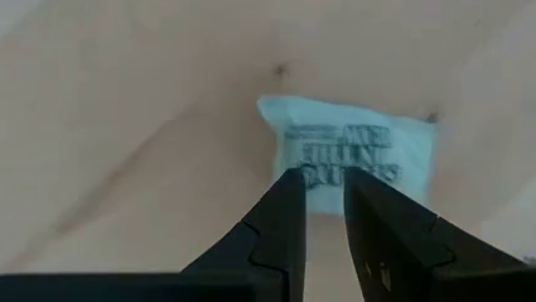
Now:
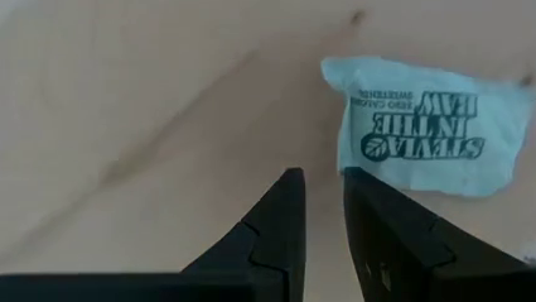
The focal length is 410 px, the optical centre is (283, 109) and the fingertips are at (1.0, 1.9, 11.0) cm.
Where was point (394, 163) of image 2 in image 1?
[323, 189]
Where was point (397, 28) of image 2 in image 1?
[318, 75]
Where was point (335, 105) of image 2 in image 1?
[269, 139]
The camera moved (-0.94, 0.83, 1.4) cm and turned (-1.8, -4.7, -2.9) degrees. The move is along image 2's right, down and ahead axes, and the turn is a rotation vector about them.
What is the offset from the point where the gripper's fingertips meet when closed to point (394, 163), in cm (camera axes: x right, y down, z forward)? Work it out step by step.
In image 1: (323, 189)
Lens distortion: small
With the camera's turn undone = (323, 189) rotated by (1.8, 4.7, 2.9) degrees = (353, 179)
Shift in x = 353 - 394 = -41 px
Pixels from centre = 353 - 283 = 70 px
Depth = (focal length × move right - pixels from centre × move ahead) / shift = (410 × (-0.94) - 70 × 1.4) / (-41) = (-385.4 - 98) / (-41) = -483.4 / (-41) = 11.8 cm
Right of the camera = (x - centre x) × depth / focal length = (394 - 283) × 11.8 / 410 = 3.2 cm
Down from the camera = (y - centre y) × depth / focal length = (163 - 109) × 11.8 / 410 = 1.6 cm
Offset = (right, down, depth) - fingertips = (3.2, 1.6, 11.8) - (1.0, 1.9, 11.0) = (2.2, -0.3, 0.8) cm
Between the fingers? maybe
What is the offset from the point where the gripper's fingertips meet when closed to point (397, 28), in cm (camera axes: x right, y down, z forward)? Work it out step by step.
In image 1: (318, 75)
Lens distortion: small
With the camera's turn undone = (318, 75) rotated by (1.8, 4.7, 2.9) degrees = (354, 64)
Shift in x = 354 - 397 = -43 px
Pixels from centre = 354 - 283 = 71 px
Depth = (focal length × move right - pixels from centre × move ahead) / shift = (410 × (-0.94) - 71 × 1.4) / (-43) = (-385.4 - 99.4) / (-43) = -484.8 / (-43) = 11.3 cm
Right of the camera = (x - centre x) × depth / focal length = (397 - 283) × 11.3 / 410 = 3.1 cm
Down from the camera = (y - centre y) × depth / focal length = (28 - 109) × 11.3 / 410 = -2.2 cm
Offset = (right, down, depth) - fingertips = (3.1, -2.2, 11.3) - (1.0, 1.9, 11.0) = (2.1, -4.1, 0.3) cm
Between the fingers? no
